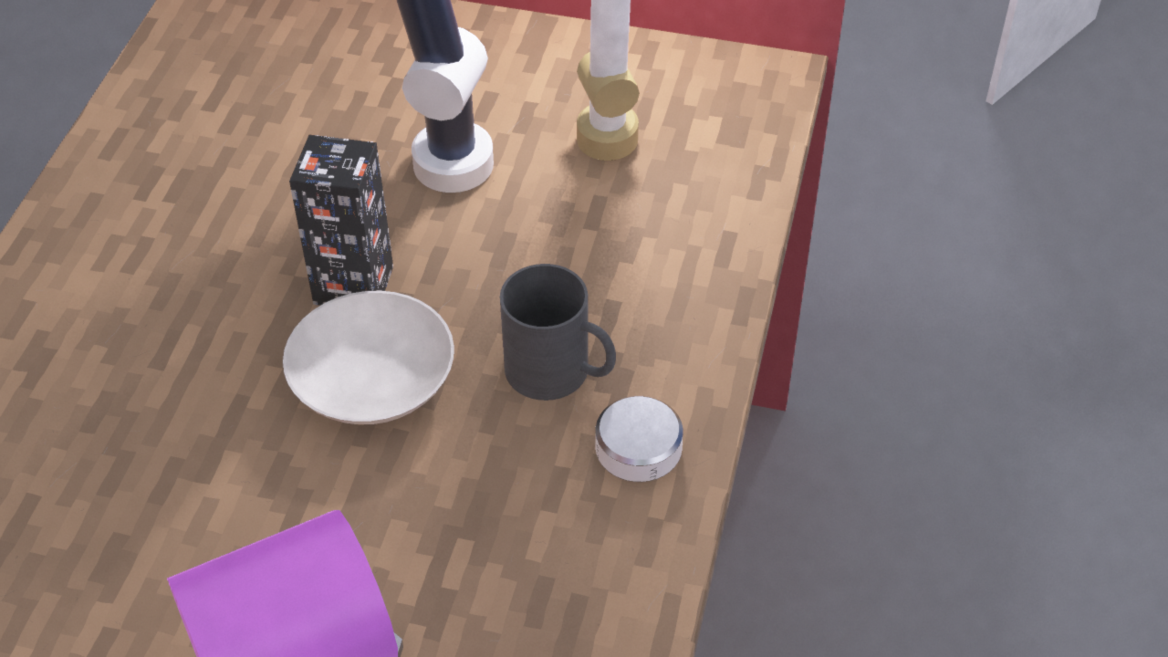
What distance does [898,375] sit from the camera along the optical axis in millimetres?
2565

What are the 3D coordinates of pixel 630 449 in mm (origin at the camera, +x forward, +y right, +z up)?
(1556, 44, -116)

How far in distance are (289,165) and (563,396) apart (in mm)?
466

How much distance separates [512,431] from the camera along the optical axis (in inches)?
63.58

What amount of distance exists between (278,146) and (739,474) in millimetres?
914

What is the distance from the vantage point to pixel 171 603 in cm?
148.7

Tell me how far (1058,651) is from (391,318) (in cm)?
111.6

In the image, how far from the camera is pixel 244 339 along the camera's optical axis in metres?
1.695

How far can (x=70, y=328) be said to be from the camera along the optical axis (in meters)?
1.706

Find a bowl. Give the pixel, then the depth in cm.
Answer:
(369, 357), 167.3 cm

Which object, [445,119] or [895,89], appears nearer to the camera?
[445,119]

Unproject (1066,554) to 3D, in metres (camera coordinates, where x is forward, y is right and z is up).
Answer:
(2.345, 0.696, -0.326)

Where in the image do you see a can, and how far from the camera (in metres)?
(639, 438), 1.564 metres

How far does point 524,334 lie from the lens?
1.570m

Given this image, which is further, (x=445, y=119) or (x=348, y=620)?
(x=445, y=119)

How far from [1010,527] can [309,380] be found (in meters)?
1.187

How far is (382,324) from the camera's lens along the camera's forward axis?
168.8cm

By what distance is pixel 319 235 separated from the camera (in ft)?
5.385

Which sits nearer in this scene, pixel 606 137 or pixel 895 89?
pixel 606 137
